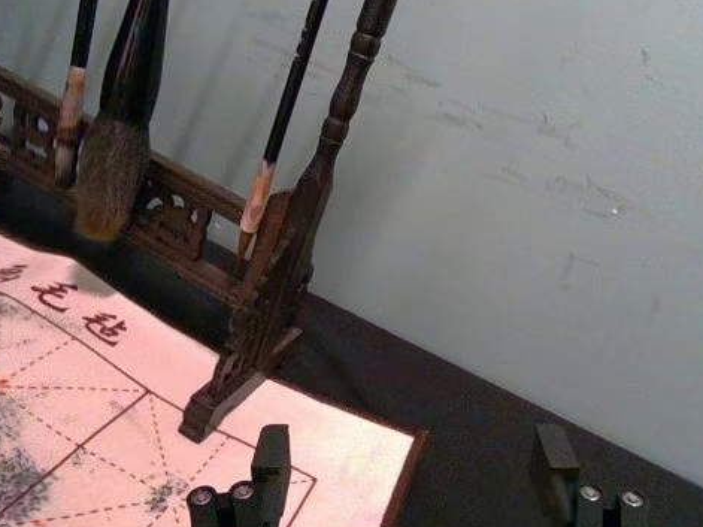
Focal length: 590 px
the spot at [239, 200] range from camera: 30.6 cm
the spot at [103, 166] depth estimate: 29.9 cm
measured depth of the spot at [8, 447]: 26.1 cm
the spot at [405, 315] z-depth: 43.5 cm
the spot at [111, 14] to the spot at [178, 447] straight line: 32.9 cm
